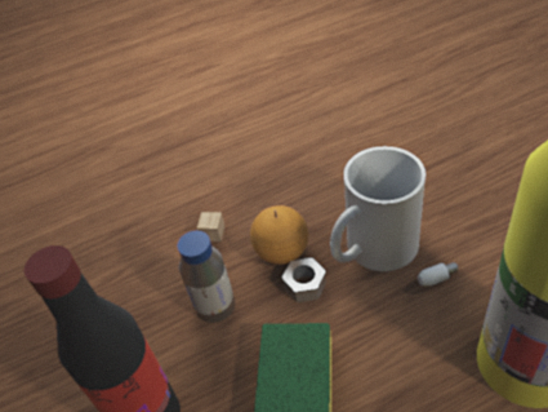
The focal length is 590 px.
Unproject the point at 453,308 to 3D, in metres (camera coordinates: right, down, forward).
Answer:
(0.178, 0.101, 0.583)

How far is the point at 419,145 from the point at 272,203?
203 mm

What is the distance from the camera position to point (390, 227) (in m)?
0.572

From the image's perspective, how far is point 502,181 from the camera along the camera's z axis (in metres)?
0.689

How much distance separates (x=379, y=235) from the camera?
582mm

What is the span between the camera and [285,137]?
0.789m

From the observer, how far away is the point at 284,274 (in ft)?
2.005

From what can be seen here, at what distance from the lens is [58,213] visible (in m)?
0.742

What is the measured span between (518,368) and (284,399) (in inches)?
7.68

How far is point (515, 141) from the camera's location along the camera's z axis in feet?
2.399

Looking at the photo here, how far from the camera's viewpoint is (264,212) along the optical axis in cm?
62.7

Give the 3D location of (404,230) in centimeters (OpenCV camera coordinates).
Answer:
(12.8, 2.4, 58.0)

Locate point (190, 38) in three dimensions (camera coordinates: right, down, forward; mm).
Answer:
(-138, -278, 988)

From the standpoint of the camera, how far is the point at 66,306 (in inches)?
15.32
